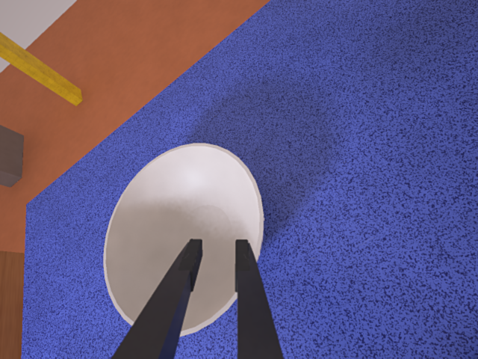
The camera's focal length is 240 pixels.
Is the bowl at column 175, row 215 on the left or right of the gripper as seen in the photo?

Confirmed: left.

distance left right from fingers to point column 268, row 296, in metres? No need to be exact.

0.04 m right or so.

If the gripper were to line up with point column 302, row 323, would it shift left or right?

Looks like right.

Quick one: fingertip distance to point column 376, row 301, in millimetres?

123 mm.

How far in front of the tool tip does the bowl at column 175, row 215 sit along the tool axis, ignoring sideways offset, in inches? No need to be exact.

5 in forward.

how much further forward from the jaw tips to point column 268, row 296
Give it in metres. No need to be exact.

It's 0.04 m.

